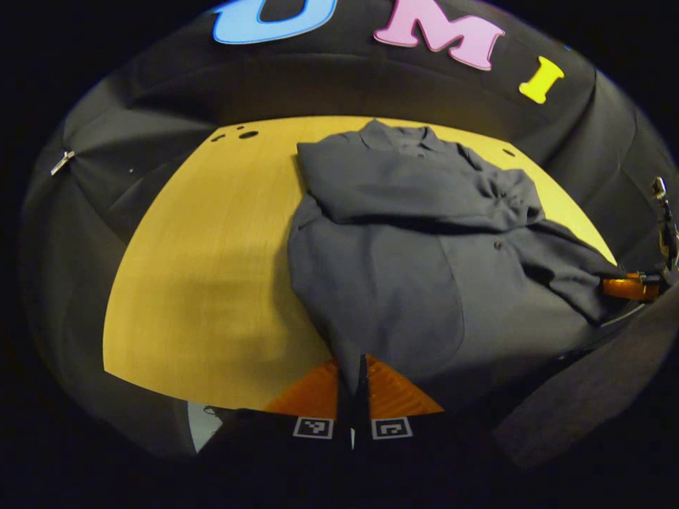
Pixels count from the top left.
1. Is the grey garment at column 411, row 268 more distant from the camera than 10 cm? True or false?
True
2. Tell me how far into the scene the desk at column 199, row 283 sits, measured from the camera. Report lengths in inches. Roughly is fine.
I'd say 9 in.
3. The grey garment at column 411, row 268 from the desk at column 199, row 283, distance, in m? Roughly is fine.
I get 0.24 m.
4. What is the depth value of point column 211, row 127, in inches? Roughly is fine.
Roughly 21 in from the viewpoint.
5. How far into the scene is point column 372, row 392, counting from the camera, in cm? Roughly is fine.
Estimated at 9 cm.
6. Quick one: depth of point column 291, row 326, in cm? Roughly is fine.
20 cm, roughly.
